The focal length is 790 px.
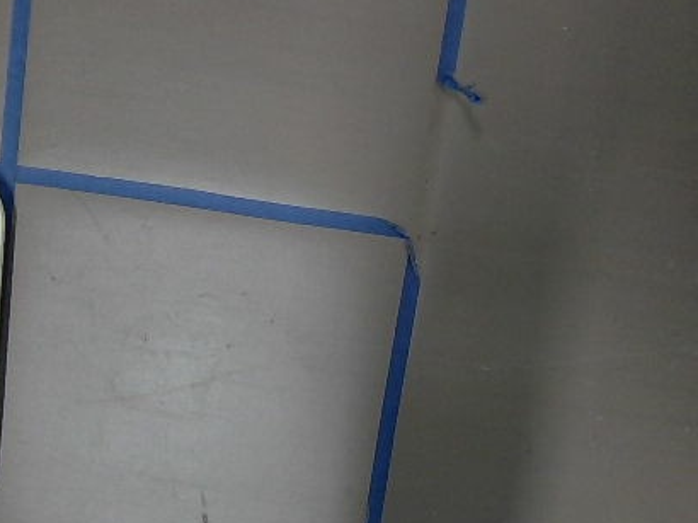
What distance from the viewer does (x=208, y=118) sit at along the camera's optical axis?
454 mm

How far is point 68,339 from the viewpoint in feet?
1.532

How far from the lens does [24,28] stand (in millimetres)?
449

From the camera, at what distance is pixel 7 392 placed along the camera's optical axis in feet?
1.543

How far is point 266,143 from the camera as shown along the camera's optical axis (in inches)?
17.92

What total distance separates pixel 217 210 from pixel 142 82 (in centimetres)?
8.2

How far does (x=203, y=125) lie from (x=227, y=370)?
0.144 metres

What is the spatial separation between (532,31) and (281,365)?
0.781 ft

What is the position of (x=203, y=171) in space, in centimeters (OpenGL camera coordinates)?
(-8.4, 5.2, -45.7)

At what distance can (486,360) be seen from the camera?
468mm

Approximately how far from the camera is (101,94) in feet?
1.485

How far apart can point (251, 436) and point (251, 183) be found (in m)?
0.152

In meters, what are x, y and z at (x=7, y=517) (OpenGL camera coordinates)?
(-0.210, -0.157, -0.479)

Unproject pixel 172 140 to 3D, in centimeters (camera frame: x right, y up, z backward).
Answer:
(-10.1, 6.9, -45.5)

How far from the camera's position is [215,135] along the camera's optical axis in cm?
45.5

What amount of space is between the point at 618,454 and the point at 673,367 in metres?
0.062

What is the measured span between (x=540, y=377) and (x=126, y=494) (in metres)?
0.261

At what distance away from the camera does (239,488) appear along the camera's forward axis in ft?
1.563
